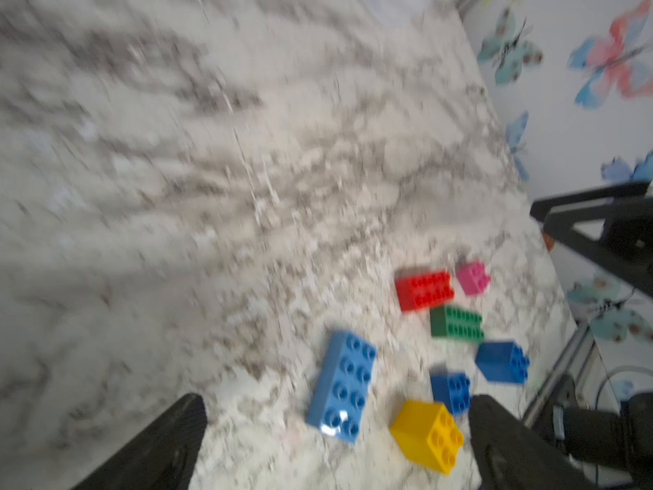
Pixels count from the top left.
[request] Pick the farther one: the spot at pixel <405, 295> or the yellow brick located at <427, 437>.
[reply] spot at pixel <405, 295>
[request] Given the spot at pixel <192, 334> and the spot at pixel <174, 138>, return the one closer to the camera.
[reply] spot at pixel <192, 334>
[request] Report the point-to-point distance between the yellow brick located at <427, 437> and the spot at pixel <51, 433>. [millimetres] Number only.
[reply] 221
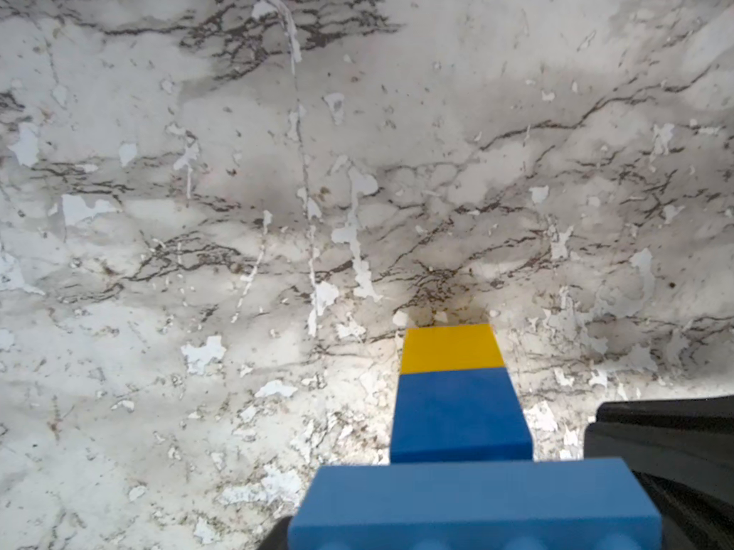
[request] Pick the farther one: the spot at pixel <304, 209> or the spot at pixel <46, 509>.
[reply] spot at pixel <46, 509>
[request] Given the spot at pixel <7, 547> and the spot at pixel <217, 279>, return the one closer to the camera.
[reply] spot at pixel <217, 279>
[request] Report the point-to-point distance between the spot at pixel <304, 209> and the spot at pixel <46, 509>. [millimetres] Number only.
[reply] 147
